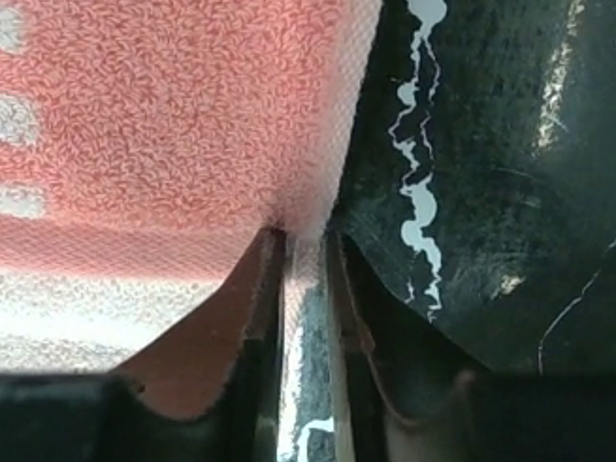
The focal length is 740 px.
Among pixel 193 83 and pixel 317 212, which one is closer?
pixel 193 83

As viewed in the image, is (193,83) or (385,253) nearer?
(193,83)

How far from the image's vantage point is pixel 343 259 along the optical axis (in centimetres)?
12.5

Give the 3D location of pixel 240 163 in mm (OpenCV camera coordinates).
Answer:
(-13, -13, 141)

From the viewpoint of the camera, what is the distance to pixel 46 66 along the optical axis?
0.125 metres

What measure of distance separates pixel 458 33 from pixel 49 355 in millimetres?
116

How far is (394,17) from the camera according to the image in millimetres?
127

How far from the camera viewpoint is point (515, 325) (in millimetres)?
178

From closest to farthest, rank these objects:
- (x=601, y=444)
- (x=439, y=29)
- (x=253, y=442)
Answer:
(x=601, y=444), (x=253, y=442), (x=439, y=29)

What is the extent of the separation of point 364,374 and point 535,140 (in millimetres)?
81

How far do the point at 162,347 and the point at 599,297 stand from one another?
0.392ft

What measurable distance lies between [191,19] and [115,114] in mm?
23

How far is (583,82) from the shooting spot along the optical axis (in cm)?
13.7

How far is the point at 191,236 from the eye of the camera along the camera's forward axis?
151 millimetres

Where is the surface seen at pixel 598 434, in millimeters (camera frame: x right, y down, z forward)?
(13, 9, 33)

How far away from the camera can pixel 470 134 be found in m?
0.144

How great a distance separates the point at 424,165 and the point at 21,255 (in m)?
0.084

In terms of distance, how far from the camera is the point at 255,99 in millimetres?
132

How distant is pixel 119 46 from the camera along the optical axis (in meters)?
0.124

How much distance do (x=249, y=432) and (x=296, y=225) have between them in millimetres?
73

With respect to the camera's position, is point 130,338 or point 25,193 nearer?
point 25,193

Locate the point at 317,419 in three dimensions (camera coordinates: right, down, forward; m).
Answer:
(0.002, 0.048, 0.197)

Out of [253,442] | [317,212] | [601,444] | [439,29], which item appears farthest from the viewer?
[317,212]
